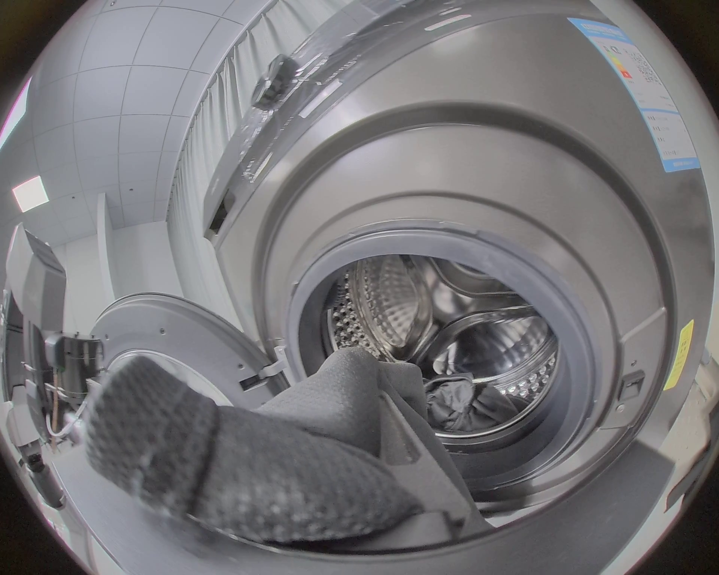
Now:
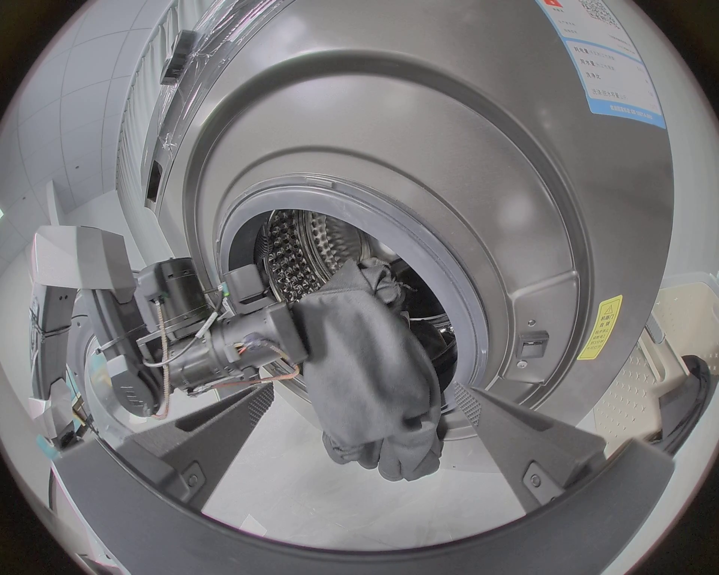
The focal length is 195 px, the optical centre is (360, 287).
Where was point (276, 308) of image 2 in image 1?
moved
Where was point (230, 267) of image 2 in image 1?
[303, 315]
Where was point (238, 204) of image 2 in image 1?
[337, 245]
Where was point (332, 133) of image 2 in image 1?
[472, 181]
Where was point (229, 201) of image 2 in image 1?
[319, 242]
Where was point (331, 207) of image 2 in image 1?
[469, 255]
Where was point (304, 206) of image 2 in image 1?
[434, 252]
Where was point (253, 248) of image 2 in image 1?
[326, 297]
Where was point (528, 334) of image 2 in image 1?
[629, 376]
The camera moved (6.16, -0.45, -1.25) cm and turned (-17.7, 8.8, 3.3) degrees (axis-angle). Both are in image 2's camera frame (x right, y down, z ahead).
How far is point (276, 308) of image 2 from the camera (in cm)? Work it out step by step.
In image 1: it moved, so can't triangulate
Depth ≈ 14.5 cm
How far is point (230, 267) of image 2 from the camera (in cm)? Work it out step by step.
In image 1: (303, 315)
Lens distortion: too large to triangulate
Depth ≈ 21.2 cm
